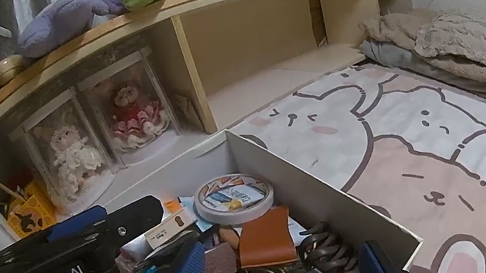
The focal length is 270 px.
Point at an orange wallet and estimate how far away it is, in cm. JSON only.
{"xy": [264, 239], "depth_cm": 22.6}
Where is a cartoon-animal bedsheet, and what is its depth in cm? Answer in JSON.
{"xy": [483, 178], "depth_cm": 35.2}
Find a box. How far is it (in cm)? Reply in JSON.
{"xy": [313, 202], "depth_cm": 26.0}
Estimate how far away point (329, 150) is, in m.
0.462
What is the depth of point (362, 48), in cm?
76.9
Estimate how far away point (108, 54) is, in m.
0.380
